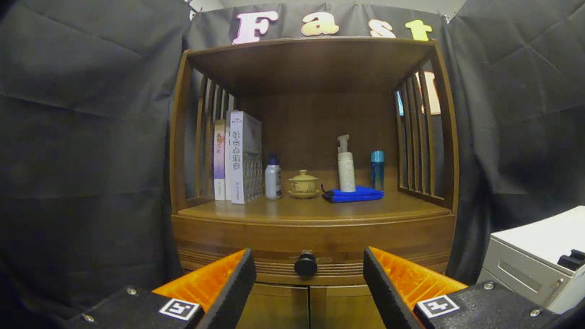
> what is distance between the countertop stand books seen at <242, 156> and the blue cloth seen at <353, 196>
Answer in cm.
28.3 centimeters
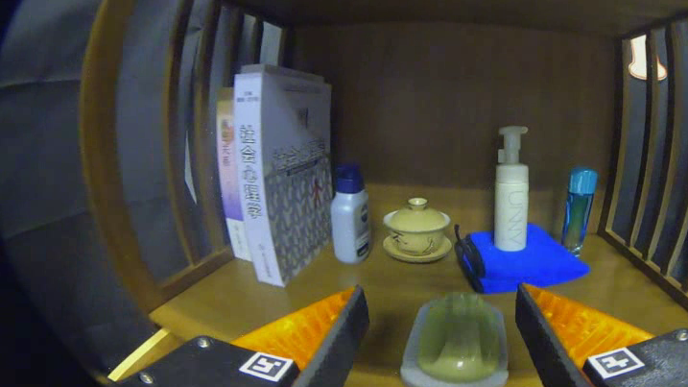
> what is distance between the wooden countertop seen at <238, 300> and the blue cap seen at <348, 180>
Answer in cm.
19.8 centimeters
